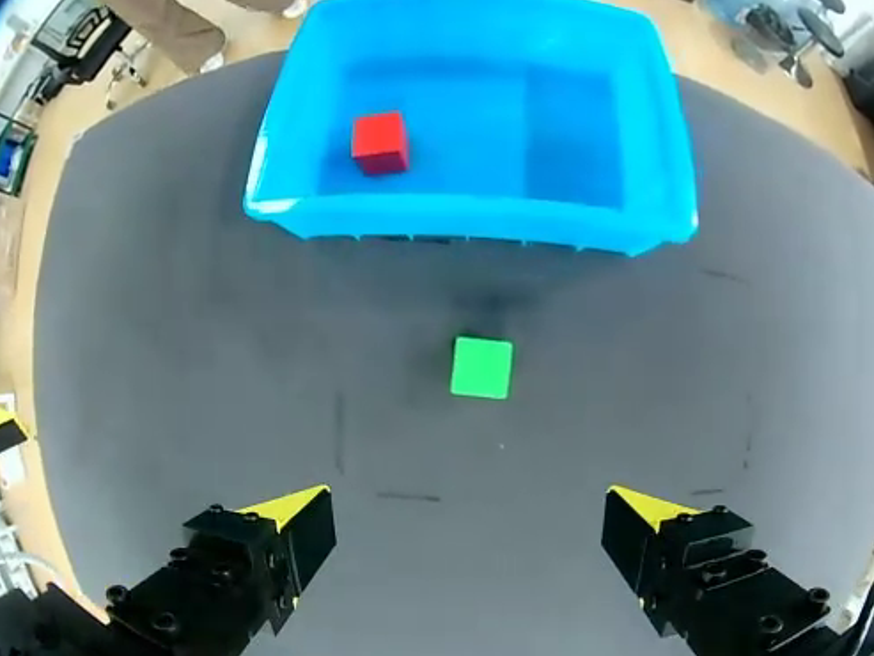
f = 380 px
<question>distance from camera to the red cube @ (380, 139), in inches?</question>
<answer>7</answer>
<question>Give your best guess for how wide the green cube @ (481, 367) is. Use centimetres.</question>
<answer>3</answer>
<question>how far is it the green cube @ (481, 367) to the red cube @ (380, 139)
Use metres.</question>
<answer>0.15</answer>
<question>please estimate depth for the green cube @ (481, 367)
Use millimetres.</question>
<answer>197</answer>
